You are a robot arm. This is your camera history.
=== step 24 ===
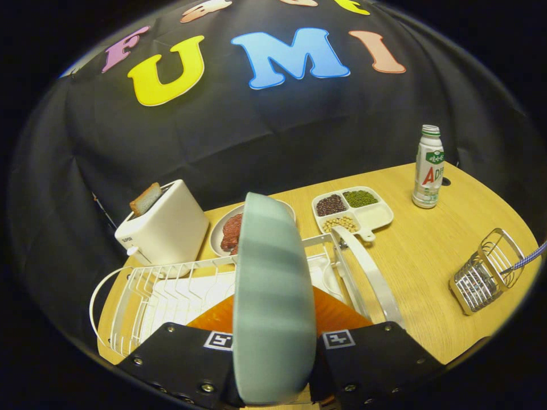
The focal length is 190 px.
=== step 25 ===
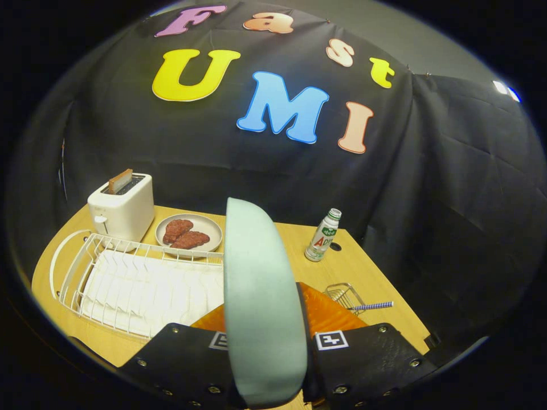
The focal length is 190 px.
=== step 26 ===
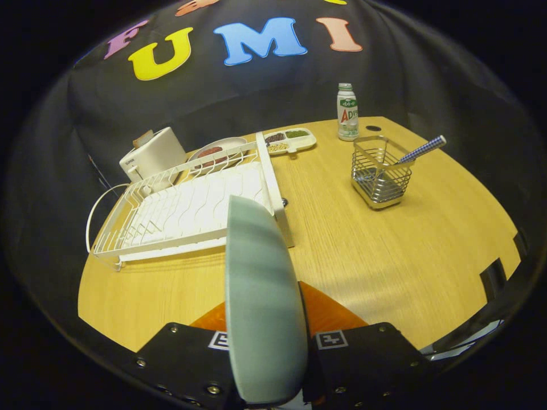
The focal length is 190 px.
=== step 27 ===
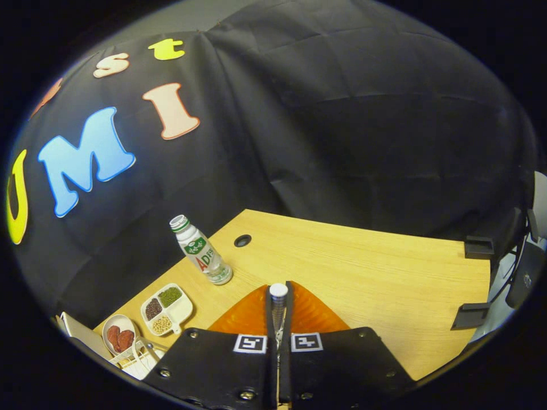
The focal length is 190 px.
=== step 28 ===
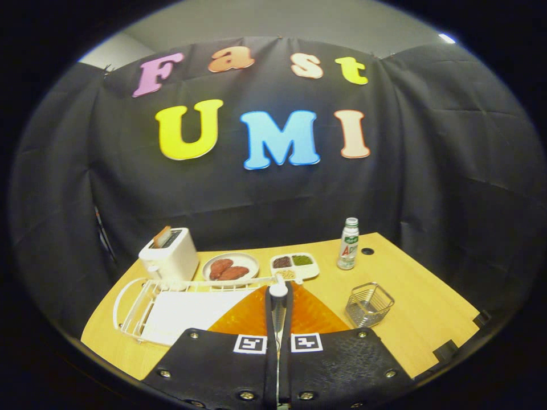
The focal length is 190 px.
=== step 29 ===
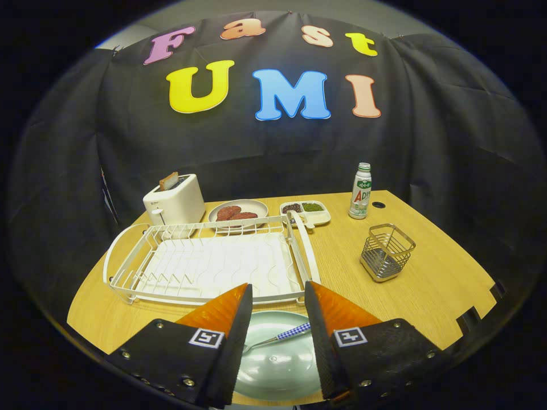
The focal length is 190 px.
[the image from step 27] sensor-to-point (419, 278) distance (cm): 21.5
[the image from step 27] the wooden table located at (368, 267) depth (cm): 29.1
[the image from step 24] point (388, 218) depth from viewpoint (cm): 29.9
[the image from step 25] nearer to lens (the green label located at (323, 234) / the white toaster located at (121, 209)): white toaster
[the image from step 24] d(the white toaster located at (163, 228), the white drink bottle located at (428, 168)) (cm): 50.1
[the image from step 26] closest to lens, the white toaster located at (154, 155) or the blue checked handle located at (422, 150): blue checked handle
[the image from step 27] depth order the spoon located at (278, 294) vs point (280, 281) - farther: point (280, 281)
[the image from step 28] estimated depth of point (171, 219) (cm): 76.4
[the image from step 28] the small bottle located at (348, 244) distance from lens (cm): 51.5
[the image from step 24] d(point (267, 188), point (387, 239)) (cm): 43.6
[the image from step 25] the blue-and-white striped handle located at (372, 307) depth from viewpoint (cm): 27.4
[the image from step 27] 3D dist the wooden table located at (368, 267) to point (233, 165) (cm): 71.3
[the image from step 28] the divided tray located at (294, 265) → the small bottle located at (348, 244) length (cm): 19.2
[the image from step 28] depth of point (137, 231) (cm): 73.9
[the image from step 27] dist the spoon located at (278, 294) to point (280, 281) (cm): 25.1
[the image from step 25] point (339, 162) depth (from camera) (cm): 83.0
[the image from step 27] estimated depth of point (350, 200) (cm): 76.3
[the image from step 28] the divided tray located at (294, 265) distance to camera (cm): 57.8
